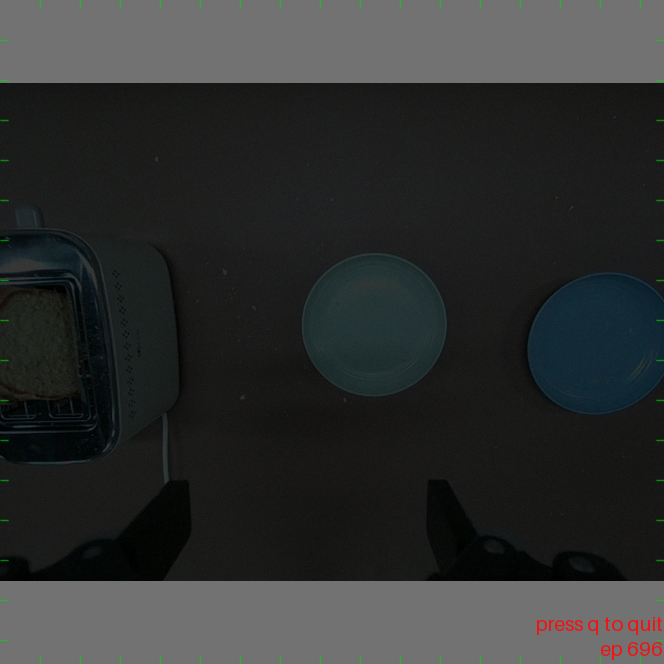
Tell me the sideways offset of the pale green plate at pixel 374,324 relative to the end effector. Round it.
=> right 6 centimeters
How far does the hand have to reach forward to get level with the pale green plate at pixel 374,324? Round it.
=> 41 centimeters
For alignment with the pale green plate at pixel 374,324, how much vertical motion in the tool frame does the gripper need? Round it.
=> up 4 centimeters
